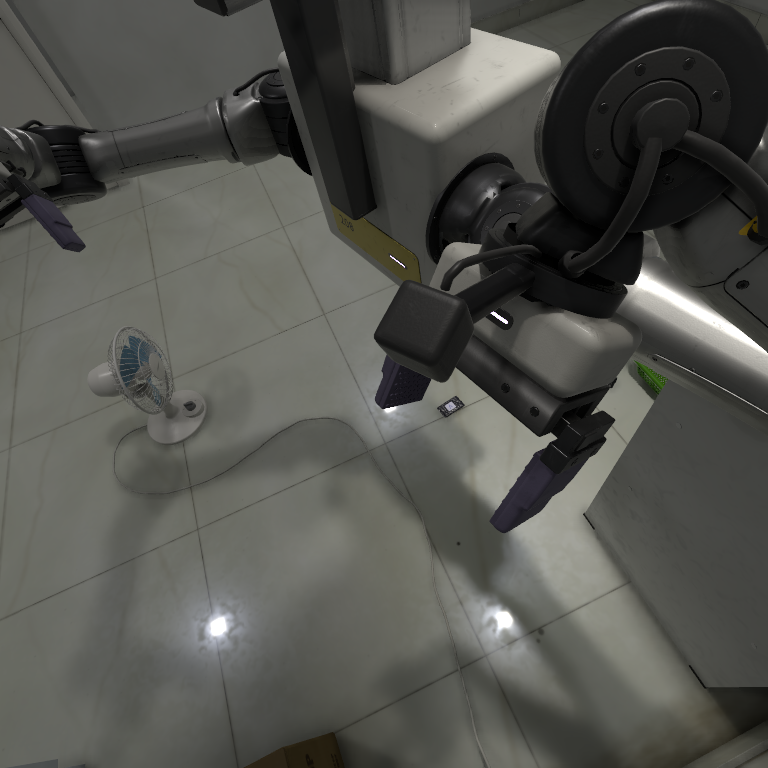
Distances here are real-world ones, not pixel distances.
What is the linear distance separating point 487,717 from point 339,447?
2.494 ft

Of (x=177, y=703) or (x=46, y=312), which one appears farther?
(x=46, y=312)

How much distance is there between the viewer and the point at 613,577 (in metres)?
1.10

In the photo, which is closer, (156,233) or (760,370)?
(760,370)

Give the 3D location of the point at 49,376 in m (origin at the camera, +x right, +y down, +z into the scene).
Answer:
(-1.297, -0.029, 1.789)

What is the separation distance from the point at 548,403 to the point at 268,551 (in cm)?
122.4

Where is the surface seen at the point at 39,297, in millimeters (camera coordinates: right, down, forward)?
(-1551, -389, 2077)

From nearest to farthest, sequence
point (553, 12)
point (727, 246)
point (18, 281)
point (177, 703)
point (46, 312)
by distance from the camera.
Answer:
point (727, 246) < point (177, 703) < point (46, 312) < point (18, 281) < point (553, 12)

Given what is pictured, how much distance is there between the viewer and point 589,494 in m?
1.21

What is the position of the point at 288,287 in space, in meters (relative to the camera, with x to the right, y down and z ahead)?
(-0.381, -0.385, 1.843)

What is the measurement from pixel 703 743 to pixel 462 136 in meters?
1.20

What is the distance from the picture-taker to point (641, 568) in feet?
3.30

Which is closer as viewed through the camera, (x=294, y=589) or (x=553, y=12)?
(x=294, y=589)

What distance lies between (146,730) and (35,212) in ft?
3.93

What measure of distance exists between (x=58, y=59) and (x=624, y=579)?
3.02 metres

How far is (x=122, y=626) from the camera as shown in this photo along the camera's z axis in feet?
4.02

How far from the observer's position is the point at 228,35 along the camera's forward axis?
2.29 meters

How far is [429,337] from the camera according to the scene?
141 mm

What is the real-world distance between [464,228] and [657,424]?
0.50 meters

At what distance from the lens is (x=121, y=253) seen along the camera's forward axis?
2160mm

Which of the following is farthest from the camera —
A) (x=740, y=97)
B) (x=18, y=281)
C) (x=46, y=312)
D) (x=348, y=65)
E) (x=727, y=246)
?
(x=18, y=281)

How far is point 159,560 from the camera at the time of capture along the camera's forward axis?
130.8 centimetres

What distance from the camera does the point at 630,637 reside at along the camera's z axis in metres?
1.03
